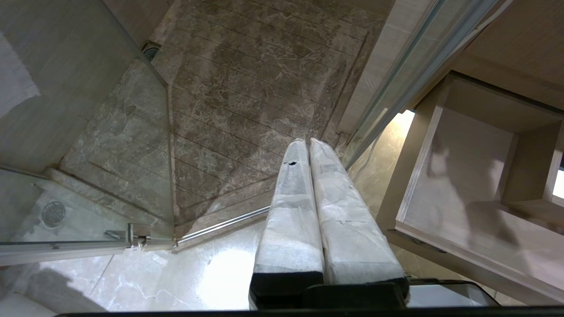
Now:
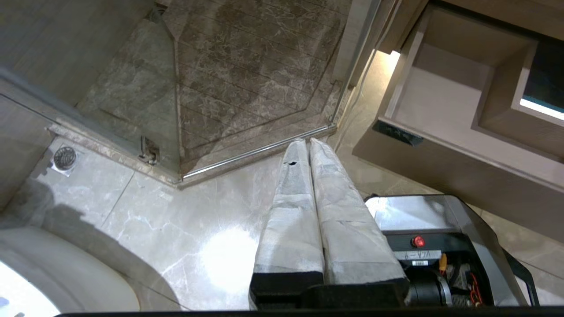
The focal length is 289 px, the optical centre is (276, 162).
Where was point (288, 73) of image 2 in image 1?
[290, 122]
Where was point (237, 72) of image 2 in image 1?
[235, 120]
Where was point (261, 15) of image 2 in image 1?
[263, 55]
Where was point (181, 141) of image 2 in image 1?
[176, 199]
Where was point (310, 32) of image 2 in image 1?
[315, 75]
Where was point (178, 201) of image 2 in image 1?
[173, 265]
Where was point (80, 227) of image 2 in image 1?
[67, 295]
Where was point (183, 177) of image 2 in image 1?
[178, 242]
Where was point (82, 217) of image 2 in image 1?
[69, 283]
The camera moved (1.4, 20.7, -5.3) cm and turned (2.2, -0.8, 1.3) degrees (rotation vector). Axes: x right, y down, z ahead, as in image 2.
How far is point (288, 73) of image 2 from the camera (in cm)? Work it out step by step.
In image 1: (290, 122)
Lens distortion: small
Corrected for the turn = (290, 122) rotated by (-2.2, 0.8, -1.3) degrees = (293, 133)
Disparity in y = 133 - 73 = 60 px
Pixels from centre = 133 - 162 = -29 px
Depth = (focal length × move down - pixels from centre × move ahead) / disparity = (289 × 20.7 - (-29) × (-5.3)) / 60 = (5982.3 - 153.7) / 60 = 5828.6 / 60 = 97.1 cm
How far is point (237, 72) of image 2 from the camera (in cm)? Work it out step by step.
In image 1: (235, 120)
Lens distortion: small
Corrected for the turn = (235, 120) rotated by (-2.2, 0.8, -1.3) degrees = (238, 132)
Disparity in y = 132 - 72 = 60 px
Pixels from centre = 132 - 162 = -30 px
Depth = (focal length × move down - pixels from centre × move ahead) / disparity = (289 × 20.7 - (-30) × (-5.3)) / 60 = (5982.3 - 159) / 60 = 5823.3 / 60 = 97.1 cm
